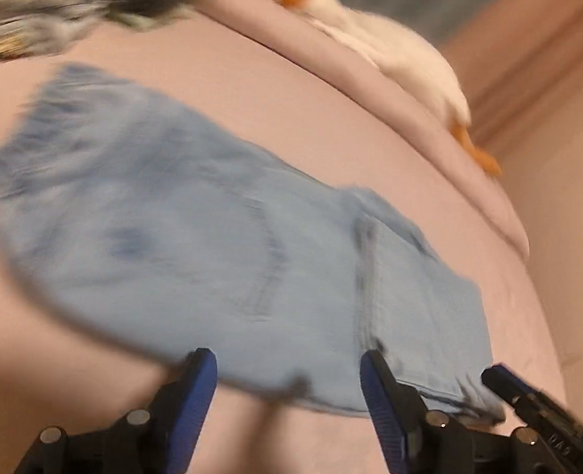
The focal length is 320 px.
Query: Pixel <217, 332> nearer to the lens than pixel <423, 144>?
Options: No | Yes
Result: Yes
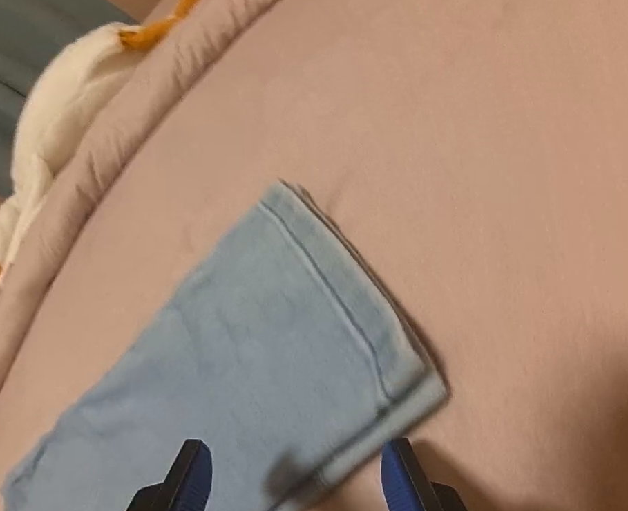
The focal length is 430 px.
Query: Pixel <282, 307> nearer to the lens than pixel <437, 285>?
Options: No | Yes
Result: No
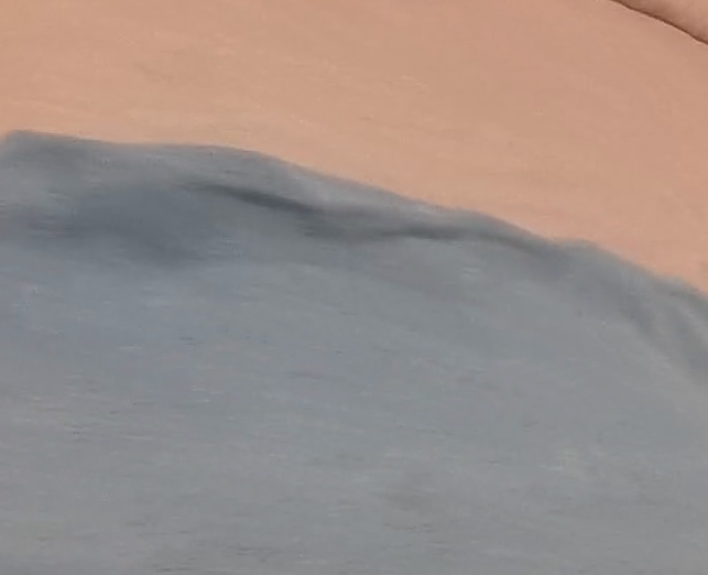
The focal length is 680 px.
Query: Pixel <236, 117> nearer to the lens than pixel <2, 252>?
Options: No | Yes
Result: No
